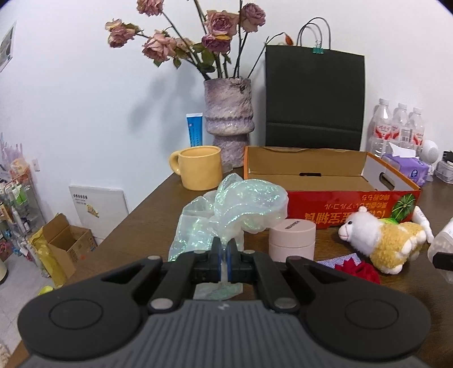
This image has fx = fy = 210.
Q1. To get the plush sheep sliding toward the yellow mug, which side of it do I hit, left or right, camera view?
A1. Right.

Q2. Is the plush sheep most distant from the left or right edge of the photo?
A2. Left.

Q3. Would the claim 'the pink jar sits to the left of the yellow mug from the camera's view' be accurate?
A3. No.

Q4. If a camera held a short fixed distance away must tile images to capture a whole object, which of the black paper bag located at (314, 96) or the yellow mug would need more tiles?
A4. The black paper bag.

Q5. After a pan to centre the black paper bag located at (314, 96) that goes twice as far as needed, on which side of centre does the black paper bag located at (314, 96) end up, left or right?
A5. Left.

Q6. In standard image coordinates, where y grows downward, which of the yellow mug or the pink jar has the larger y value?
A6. The pink jar.

